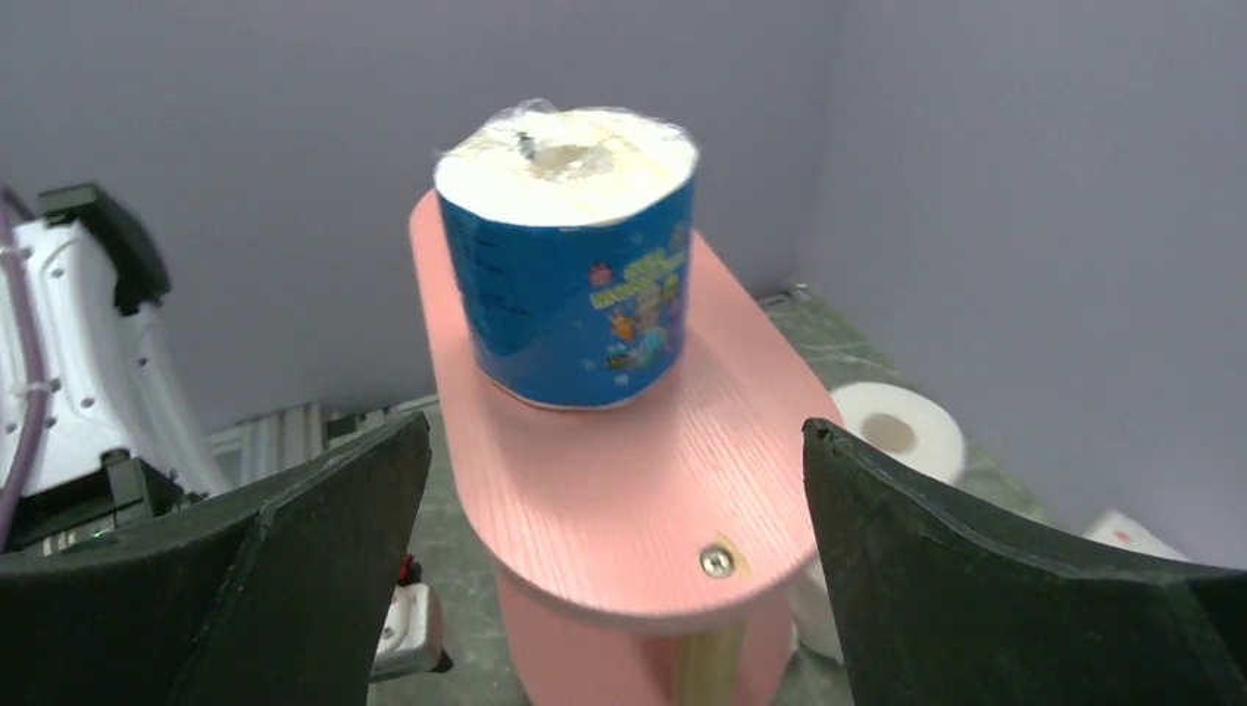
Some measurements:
Would light from a torch held at the plain roll near [894, 418] have to travel left or right across the picture to reach the blue-wrapped paper towel roll near [565, 184]?
left
If tape were laid horizontally from the left edge of the picture, which would it reach only using more tape, the plain roll near [894, 418] or the blue-wrapped paper towel roll near [565, 184]?
the plain roll
If this photo were turned upside down, which would then appear lower in it: the plain roll near [894, 418] or the blue-wrapped paper towel roll near [565, 184]?
the blue-wrapped paper towel roll
Rotating the picture 90 degrees counterclockwise, which would sit farther left, the plain roll near [894, 418] or the blue-wrapped paper towel roll near [565, 184]?
the blue-wrapped paper towel roll
If both were the same real size, which would look bigger in the photo: the blue-wrapped paper towel roll near [565, 184] or the plain roll near [894, 418]?
the blue-wrapped paper towel roll
